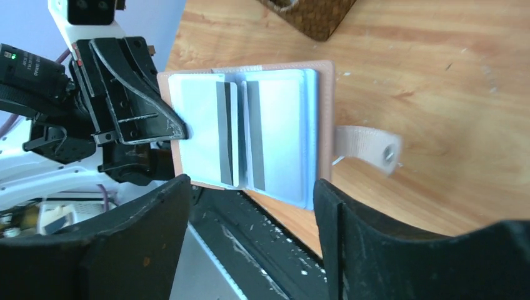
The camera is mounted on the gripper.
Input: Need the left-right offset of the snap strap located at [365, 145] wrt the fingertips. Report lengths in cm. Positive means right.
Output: +7.9
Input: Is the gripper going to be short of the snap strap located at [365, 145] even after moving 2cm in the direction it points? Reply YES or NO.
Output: YES
